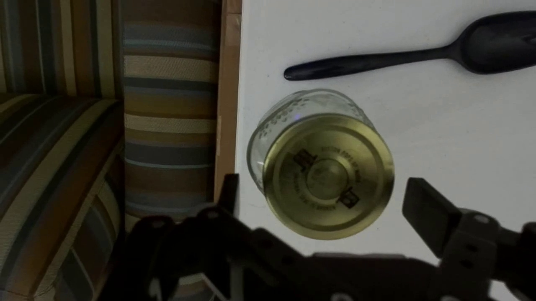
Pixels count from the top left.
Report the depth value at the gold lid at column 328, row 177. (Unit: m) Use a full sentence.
From the lens, the gold lid at column 328, row 177 is about 0.156 m away.
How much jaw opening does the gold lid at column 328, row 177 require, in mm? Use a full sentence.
The width of the gold lid at column 328, row 177 is 66 mm.
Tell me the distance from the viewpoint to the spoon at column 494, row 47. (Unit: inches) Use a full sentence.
From the viewpoint of this photo, the spoon at column 494, row 47 is 11.2 in away.
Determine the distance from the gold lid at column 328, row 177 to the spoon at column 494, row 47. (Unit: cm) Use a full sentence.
In the real scene, the gold lid at column 328, row 177 and the spoon at column 494, row 47 are separated by 24.7 cm, point to point.
